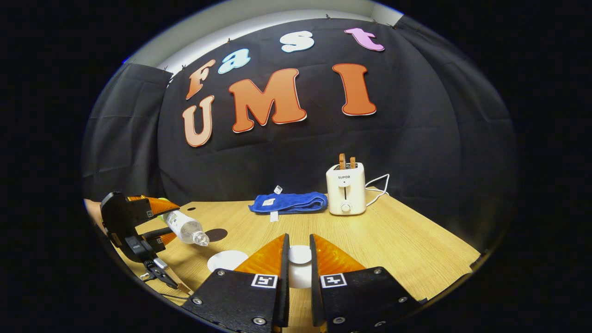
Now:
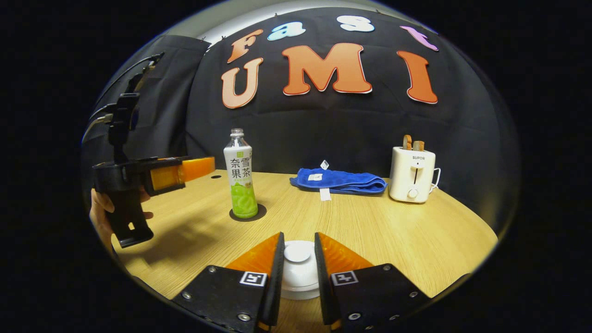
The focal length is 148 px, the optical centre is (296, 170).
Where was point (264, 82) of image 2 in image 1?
[218, 118]
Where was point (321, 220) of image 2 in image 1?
[265, 238]
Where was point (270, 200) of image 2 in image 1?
[232, 225]
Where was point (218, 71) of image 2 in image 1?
[180, 107]
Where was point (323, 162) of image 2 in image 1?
[277, 187]
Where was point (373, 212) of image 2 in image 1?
[311, 228]
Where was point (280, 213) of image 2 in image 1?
[237, 235]
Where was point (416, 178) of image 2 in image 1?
[345, 194]
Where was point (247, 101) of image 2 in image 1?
[206, 139]
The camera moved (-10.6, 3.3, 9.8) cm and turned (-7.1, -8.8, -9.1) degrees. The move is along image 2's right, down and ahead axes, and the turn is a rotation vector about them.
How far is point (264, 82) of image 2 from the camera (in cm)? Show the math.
Same point in image 1: (218, 118)
Lens distortion: too large to triangulate
Estimated depth: about 55.5 cm
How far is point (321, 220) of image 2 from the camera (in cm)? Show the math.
Same point in image 1: (265, 238)
Lens distortion: too large to triangulate
Estimated depth: about 28.7 cm
